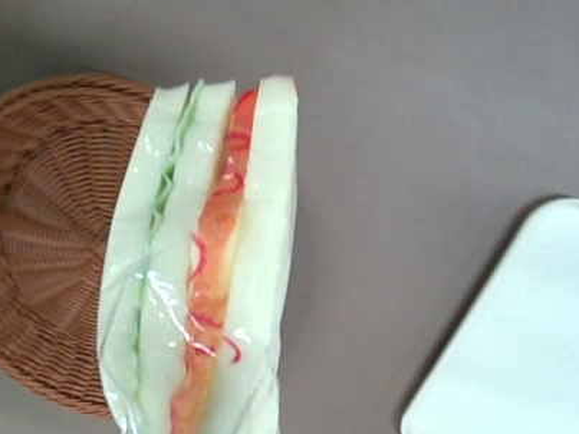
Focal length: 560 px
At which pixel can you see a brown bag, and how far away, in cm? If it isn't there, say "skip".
skip
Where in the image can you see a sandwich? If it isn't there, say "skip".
(x=206, y=291)
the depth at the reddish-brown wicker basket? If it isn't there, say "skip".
Roughly 48.4 centimeters
